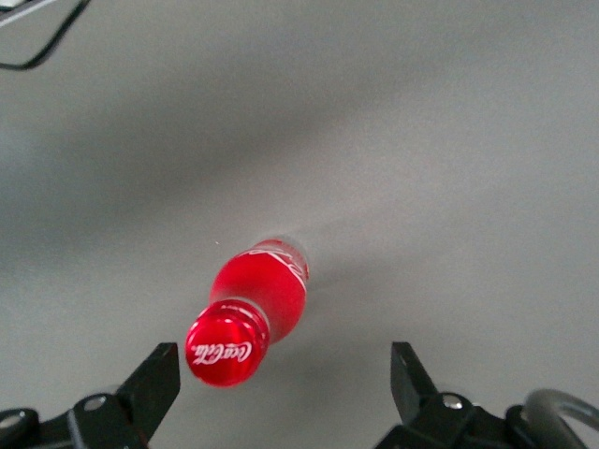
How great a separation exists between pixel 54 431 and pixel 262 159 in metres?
0.238

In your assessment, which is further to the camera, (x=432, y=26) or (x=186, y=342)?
(x=432, y=26)

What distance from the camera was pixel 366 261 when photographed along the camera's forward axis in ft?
0.995

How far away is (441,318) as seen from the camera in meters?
0.303

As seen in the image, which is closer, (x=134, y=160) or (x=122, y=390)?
(x=122, y=390)

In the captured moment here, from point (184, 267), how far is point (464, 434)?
0.865 ft

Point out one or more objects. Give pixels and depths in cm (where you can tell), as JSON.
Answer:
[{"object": "black cable", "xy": [49, 50]}, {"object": "red cap", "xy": [224, 350], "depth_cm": 12.1}]

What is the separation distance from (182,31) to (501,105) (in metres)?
0.273

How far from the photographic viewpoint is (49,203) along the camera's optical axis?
0.308 meters

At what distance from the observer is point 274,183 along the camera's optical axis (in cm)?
30.3

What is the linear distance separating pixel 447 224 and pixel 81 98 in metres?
0.328

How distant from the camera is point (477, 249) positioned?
301 mm

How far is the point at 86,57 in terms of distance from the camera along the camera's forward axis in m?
0.304

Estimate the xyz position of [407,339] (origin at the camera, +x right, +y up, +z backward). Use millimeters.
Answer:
(88, -97, -304)

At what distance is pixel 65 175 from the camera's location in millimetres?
307

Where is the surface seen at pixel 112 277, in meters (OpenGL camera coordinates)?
(-0.165, -0.045, -0.309)

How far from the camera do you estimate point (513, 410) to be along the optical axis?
3.62 inches
